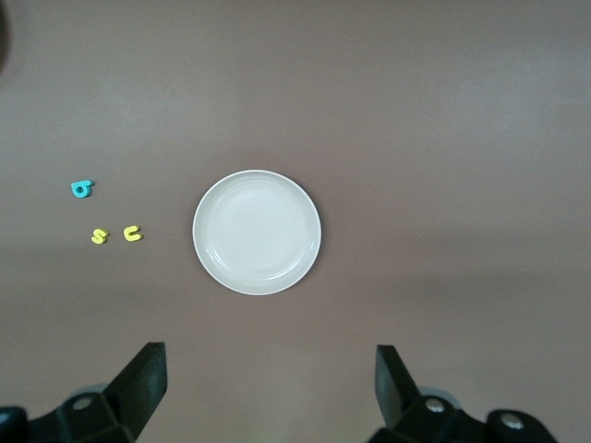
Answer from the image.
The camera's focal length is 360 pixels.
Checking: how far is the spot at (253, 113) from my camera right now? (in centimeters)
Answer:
54.6 centimeters
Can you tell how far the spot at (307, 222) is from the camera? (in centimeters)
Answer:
56.2 centimeters
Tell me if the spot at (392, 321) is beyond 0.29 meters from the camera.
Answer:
yes
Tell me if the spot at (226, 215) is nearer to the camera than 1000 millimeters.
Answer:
yes
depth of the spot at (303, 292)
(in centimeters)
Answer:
59.4 centimeters
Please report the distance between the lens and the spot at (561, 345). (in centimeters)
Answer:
59.9 centimeters
